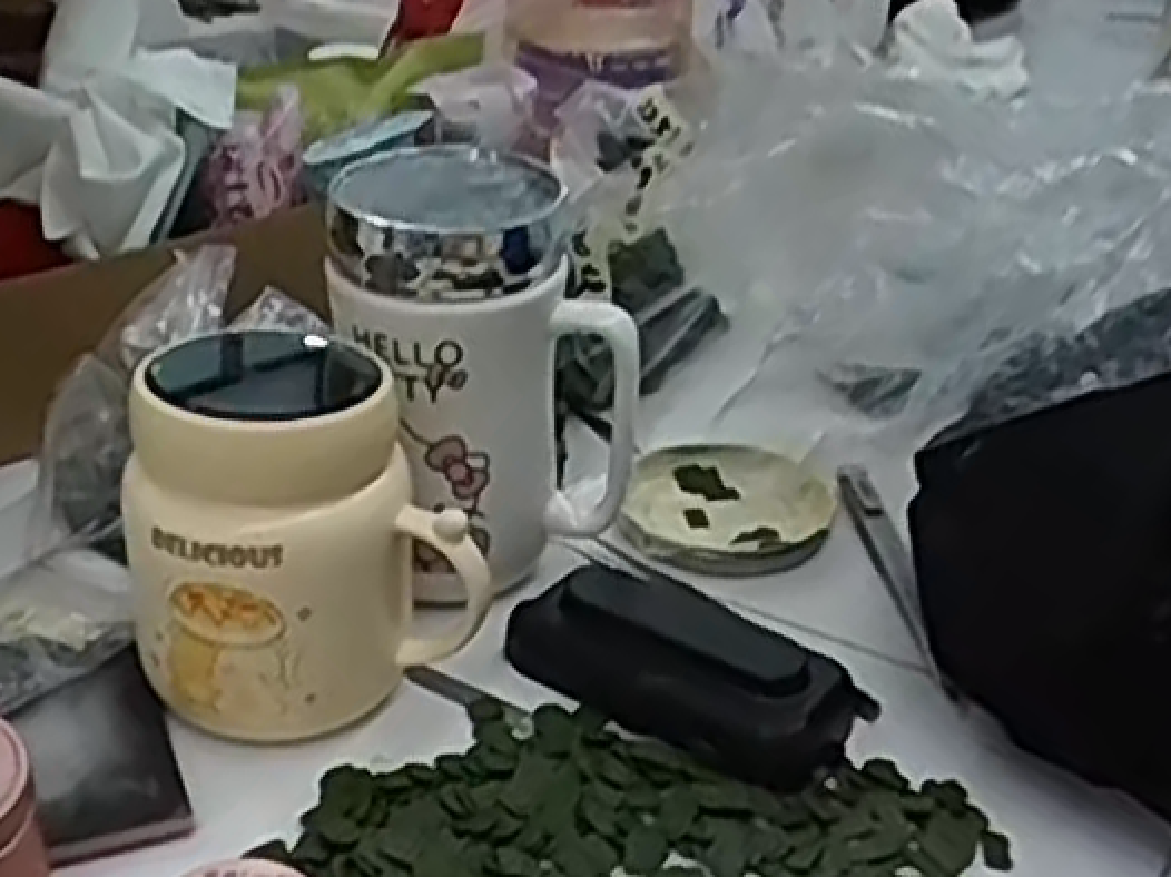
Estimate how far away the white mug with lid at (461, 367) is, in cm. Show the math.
Endpoints: (401, 148), (581, 536)
Actual size: about 14.1 cm
Apparent size = sqrt((581 - 401)^2 + (536 - 148)^2) = 428 px
Focal length: about 1510 px
Depth = focal length * actual size / apparent size = 1510 * 14.1 / 428 = 49.7 cm
